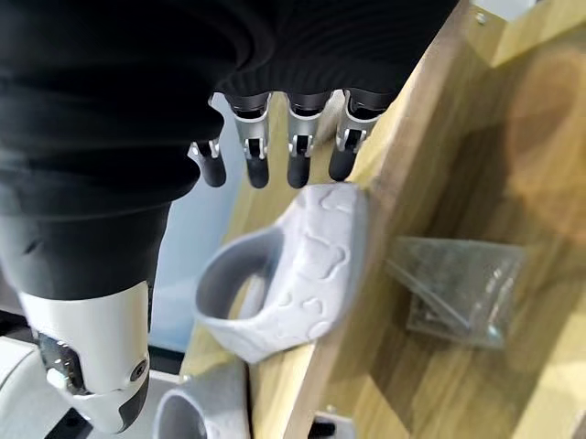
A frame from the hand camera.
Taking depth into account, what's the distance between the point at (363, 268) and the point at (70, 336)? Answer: around 10.4 centimetres
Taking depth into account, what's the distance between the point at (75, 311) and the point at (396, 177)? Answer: around 13.1 centimetres
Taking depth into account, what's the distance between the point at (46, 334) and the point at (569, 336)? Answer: around 29.0 centimetres
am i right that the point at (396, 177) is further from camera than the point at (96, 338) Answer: yes
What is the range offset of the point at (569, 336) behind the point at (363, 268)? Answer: around 7.1 centimetres
